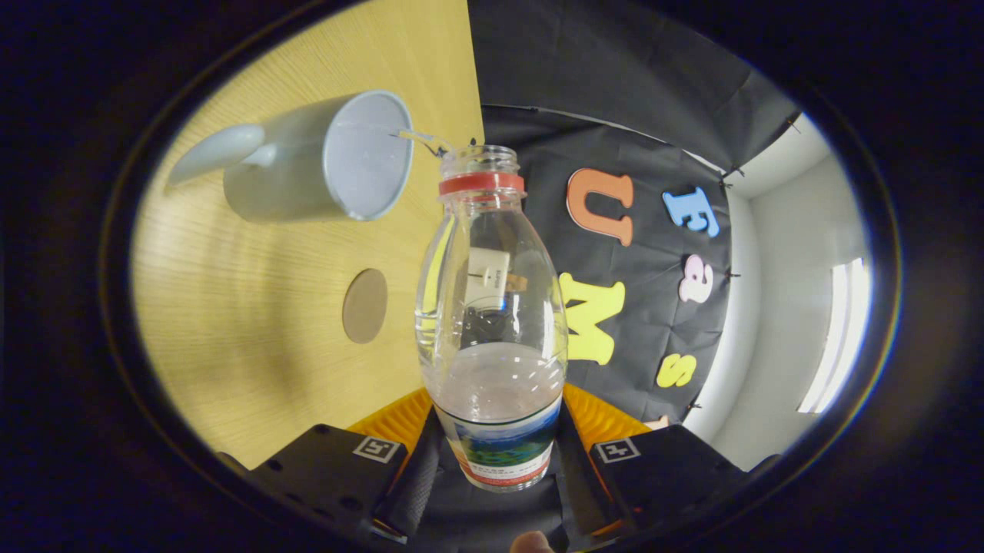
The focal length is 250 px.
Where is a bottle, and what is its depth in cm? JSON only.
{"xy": [490, 306], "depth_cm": 8.6}
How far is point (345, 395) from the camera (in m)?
0.27
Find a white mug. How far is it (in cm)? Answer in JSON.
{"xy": [316, 163], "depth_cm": 6.6}
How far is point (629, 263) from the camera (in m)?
0.91
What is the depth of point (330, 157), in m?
0.07
